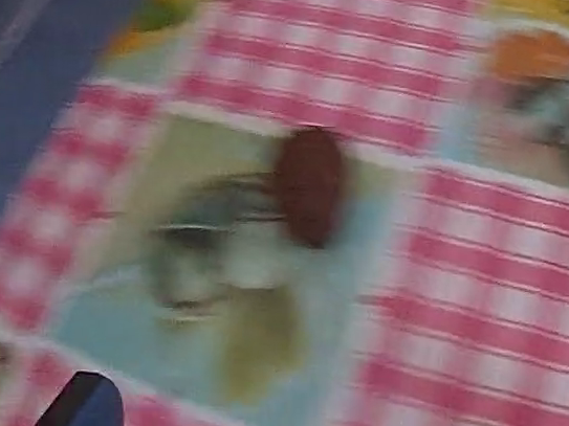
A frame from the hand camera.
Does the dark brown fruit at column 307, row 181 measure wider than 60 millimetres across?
Nope
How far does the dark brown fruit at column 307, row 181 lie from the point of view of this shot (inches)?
I'd estimate 8.7 inches.
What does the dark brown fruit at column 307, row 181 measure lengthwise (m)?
That's around 0.042 metres.
